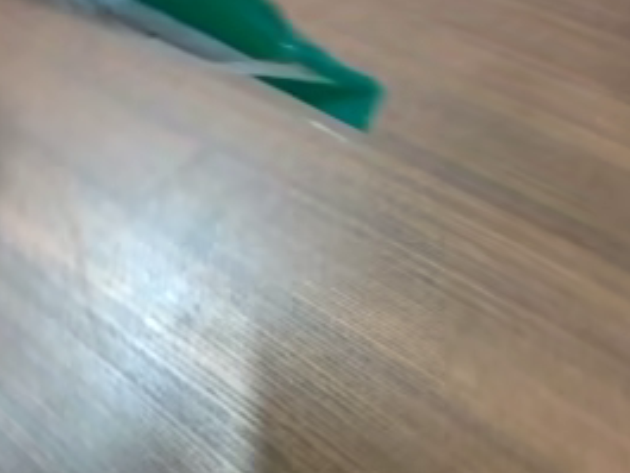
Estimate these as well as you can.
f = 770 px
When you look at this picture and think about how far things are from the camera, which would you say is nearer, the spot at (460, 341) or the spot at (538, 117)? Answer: the spot at (460, 341)
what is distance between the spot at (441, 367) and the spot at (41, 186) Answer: 22.8 centimeters
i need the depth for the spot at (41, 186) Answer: 40.0 centimeters
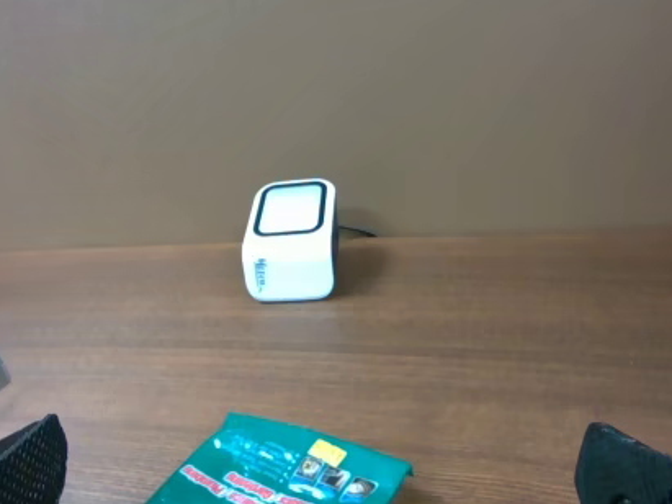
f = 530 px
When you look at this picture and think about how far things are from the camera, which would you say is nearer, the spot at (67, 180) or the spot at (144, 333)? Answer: the spot at (144, 333)
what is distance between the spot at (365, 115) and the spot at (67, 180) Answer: 41.2 centimeters
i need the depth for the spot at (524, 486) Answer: 30.0 centimeters
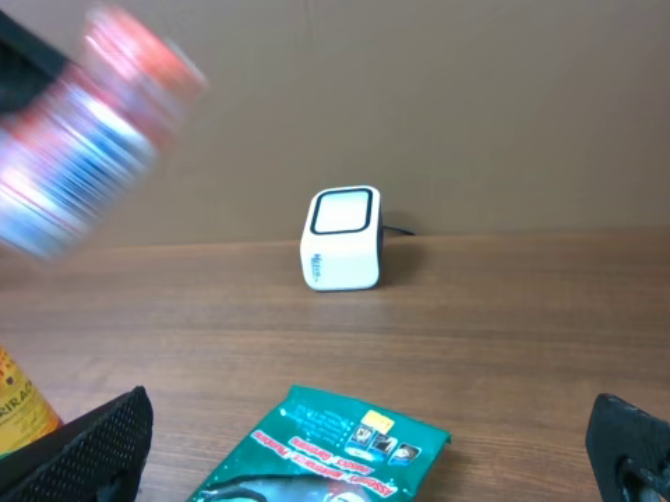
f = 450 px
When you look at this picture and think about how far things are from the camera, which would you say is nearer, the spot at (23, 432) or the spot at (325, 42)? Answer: the spot at (23, 432)
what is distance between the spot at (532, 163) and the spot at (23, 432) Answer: 55.7 centimeters
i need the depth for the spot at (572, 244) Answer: 53.1 centimeters
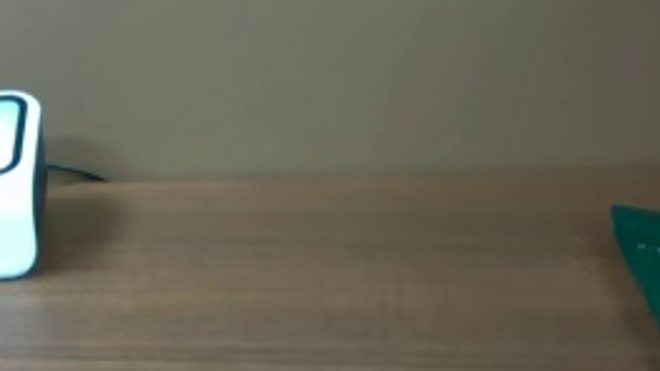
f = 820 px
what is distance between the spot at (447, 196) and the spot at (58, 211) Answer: 28.1 centimeters
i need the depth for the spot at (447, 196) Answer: 61.1 centimeters
